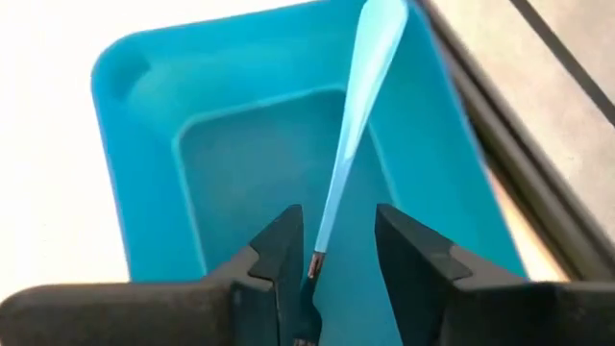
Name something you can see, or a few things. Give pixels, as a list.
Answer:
- blue-handled fork (351, 125)

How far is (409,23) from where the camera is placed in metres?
0.128

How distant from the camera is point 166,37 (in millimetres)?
115

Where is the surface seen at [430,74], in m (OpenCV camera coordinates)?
(0.050, -0.040, 0.127)

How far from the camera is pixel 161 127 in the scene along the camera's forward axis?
0.157m

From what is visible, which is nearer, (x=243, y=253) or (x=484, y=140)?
(x=243, y=253)

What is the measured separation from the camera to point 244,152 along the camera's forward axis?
0.566 ft

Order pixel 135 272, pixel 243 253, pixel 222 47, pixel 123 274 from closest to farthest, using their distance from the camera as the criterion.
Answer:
pixel 243 253, pixel 135 272, pixel 222 47, pixel 123 274

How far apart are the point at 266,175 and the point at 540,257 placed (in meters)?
0.168

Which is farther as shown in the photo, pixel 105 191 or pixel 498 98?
pixel 498 98

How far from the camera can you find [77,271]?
0.150 metres

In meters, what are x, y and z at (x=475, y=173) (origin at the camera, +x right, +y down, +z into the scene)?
(0.065, 0.000, 0.119)

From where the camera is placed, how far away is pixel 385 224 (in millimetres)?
92

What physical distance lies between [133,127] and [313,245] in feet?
0.333

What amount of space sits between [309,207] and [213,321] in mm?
135

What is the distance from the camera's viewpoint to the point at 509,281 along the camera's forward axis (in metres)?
0.060

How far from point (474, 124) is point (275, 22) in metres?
0.131

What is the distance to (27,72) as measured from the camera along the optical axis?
0.167 meters
